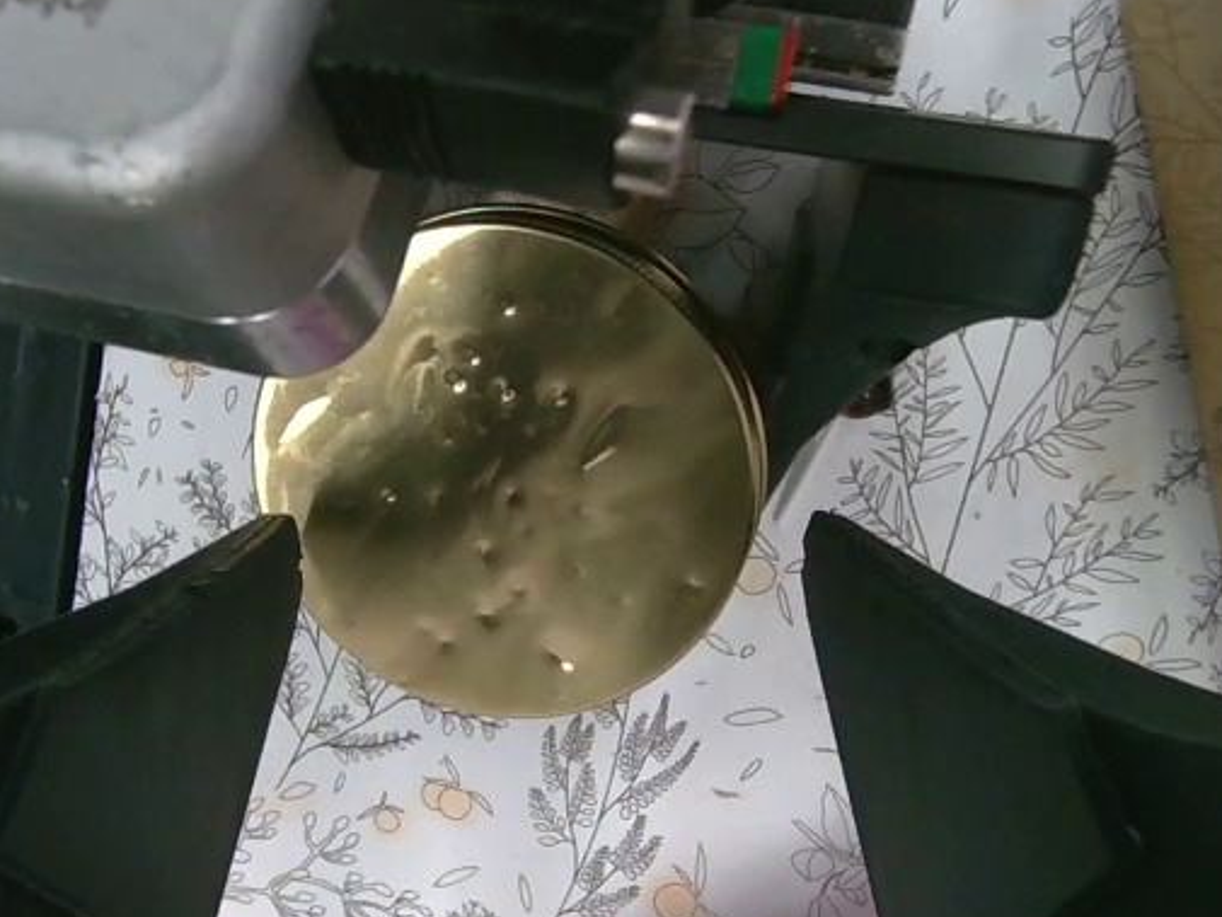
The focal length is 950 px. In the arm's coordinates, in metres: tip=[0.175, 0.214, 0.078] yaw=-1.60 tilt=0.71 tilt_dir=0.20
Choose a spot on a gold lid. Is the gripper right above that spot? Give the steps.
Gold lid: pixel (519, 482)
Where the gripper would land: (551, 536)
Error right in the picture ≈ -0.004 m
Error up in the picture ≈ 0.009 m
Picture right, in the arm's axes = (cos(yaw), sin(yaw)) = (cos(-1.60), sin(-1.60)) = (-0.029, -1.000)
Picture up, in the arm's axes = (-sin(yaw), cos(yaw)) = (1.000, -0.029)
Move = error right · picture right + error up · picture up = -0.004 · (-0.029, -1.000) + 0.009 · (1.000, -0.029) = (0.009, 0.004) m
New position = tip + move = (0.175, 0.214) + (0.009, 0.004) = (0.184, 0.218) m
Length of the move = √(0.009² + 0.004²) = 0.010 m
Lined up (within 0.02 m)? 0.010 < 0.02, so yes
